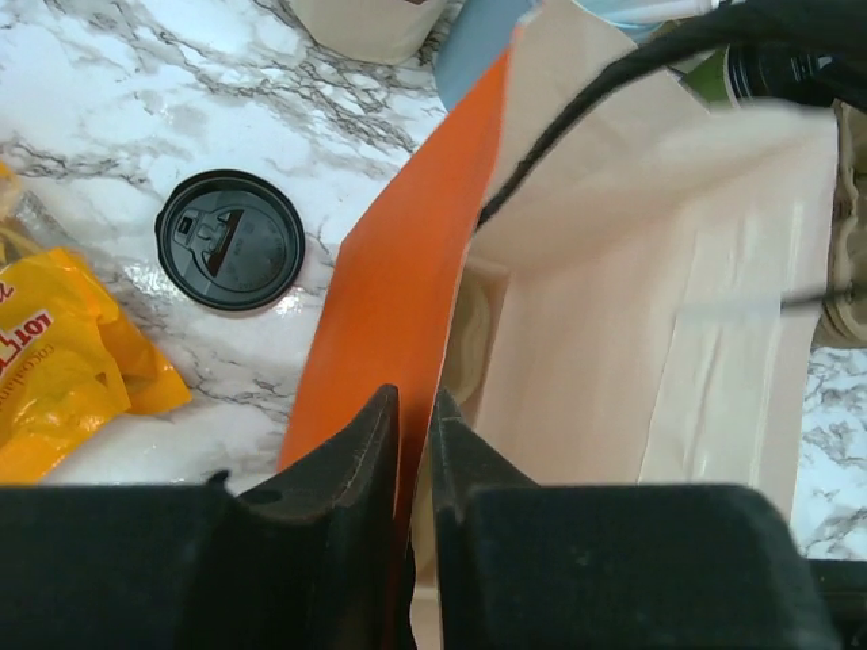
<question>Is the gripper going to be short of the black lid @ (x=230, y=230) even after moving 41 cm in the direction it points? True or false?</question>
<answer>false</answer>
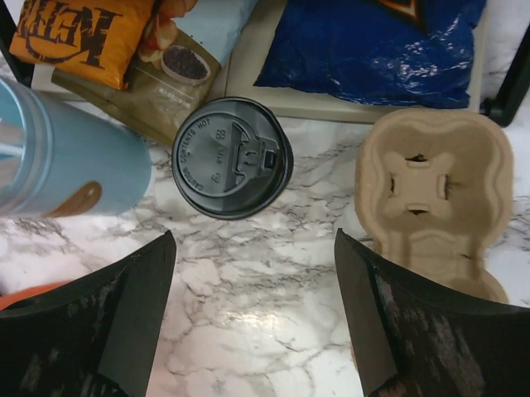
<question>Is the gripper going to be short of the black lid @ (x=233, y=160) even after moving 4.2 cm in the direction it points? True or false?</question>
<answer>true</answer>
